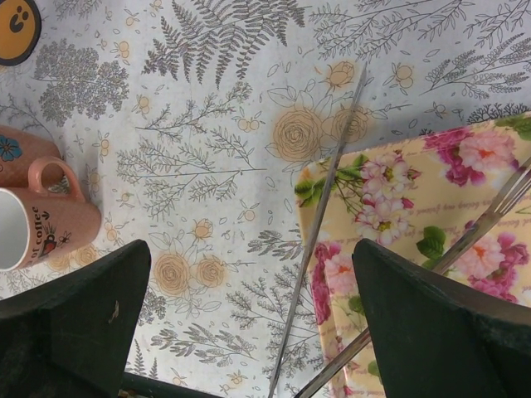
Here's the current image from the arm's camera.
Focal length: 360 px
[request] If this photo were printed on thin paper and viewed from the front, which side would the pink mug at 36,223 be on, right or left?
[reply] left
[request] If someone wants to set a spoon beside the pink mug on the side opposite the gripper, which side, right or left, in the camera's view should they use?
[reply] left
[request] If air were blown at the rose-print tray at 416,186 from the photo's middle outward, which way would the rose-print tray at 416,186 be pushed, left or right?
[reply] right
